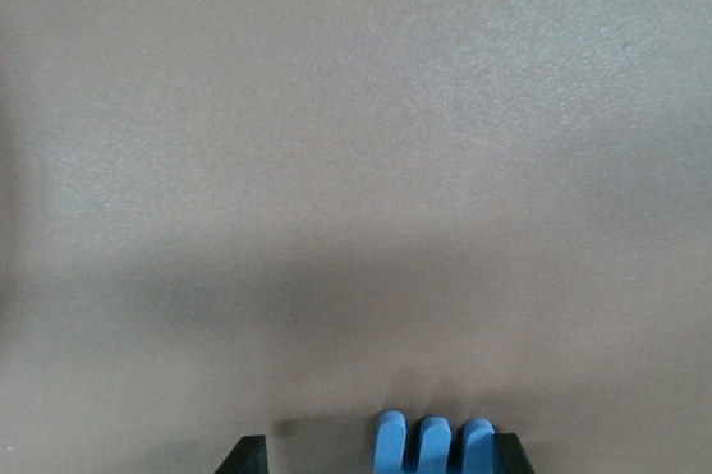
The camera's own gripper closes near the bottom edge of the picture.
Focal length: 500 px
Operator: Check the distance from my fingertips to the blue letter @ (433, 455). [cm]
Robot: roughly 2.4 cm
